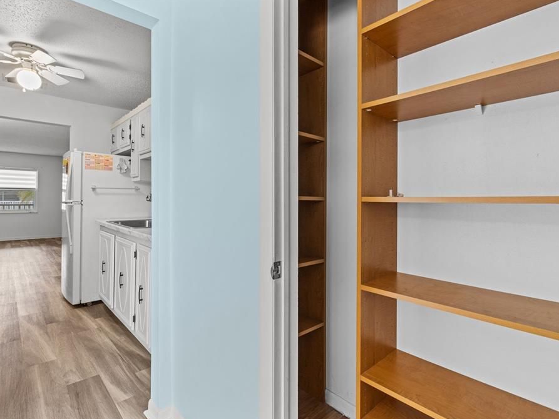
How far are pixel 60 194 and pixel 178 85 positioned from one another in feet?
31.1

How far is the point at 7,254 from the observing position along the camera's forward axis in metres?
6.32

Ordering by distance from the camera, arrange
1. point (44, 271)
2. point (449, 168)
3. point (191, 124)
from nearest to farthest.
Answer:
point (449, 168) < point (191, 124) < point (44, 271)

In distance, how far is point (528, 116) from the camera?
102 centimetres

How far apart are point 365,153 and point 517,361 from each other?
88 centimetres

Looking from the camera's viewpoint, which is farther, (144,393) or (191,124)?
(144,393)

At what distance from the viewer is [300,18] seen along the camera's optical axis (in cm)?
183

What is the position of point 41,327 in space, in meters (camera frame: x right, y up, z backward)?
(-2.20, -1.09, -2.93)

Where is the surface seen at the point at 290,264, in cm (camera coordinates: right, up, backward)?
(4, -19, -107)

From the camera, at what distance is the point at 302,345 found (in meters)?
1.87

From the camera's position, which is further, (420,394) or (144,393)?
(144,393)

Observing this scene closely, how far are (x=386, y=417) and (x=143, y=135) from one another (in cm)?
332

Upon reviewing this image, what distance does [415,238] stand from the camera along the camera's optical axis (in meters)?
1.31

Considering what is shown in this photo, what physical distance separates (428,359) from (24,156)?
10464 mm

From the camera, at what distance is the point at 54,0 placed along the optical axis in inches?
88.8

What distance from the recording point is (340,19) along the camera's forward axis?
1.66 metres

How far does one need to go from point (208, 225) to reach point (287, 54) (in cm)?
73

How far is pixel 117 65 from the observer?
10.7 ft

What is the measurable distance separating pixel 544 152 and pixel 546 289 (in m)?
0.44

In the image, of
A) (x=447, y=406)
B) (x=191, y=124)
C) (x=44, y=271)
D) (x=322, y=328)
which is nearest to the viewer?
(x=447, y=406)

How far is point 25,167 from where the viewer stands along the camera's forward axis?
8434mm

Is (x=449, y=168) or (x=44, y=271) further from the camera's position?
(x=44, y=271)

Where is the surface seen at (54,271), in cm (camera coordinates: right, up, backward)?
(-357, -99, -505)
